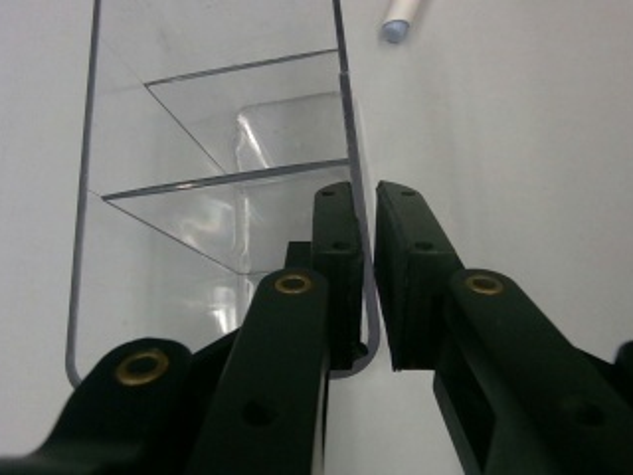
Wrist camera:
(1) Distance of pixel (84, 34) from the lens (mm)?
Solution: That's 244 millimetres.
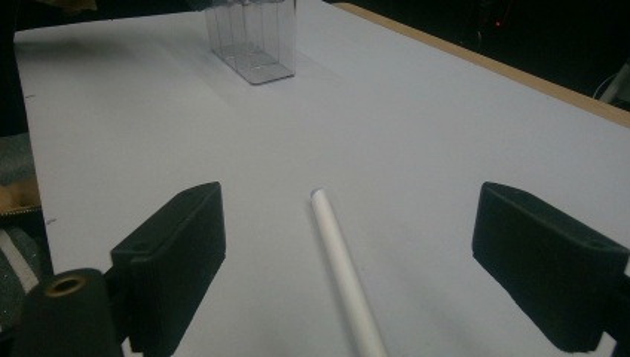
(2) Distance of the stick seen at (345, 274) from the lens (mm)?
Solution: That's 187 millimetres.
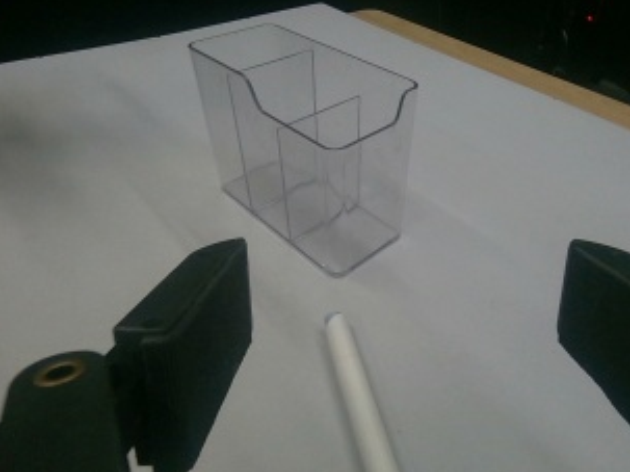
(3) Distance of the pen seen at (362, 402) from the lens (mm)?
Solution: That's 199 millimetres.
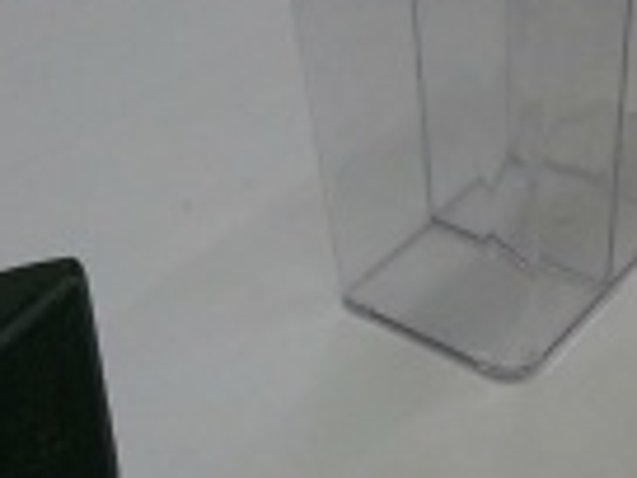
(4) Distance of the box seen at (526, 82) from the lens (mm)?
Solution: That's 200 millimetres.
